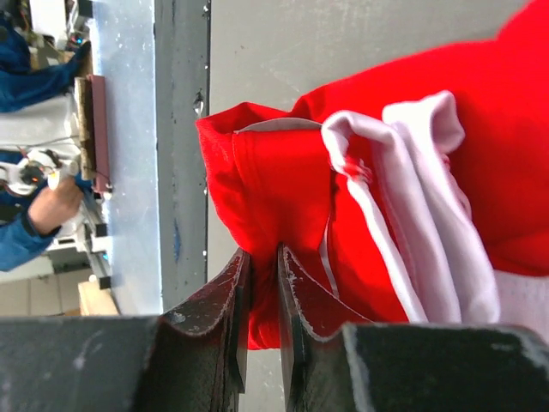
(1) Camera-to-point at (375,26) range?
Solution: roughly 12.5 cm
(2) Check which of the point at (197,144) and the point at (238,33) is farther from the camera.
Solution: the point at (197,144)
(3) Determine whether the point at (239,305) is positioned farther from the camera than the point at (297,150).
Solution: no
(4) Depth reading at the point at (164,57)?
Solution: roughly 30.9 cm
(5) Distance of the point at (297,263) from the lens?
Solution: roughly 12.0 cm
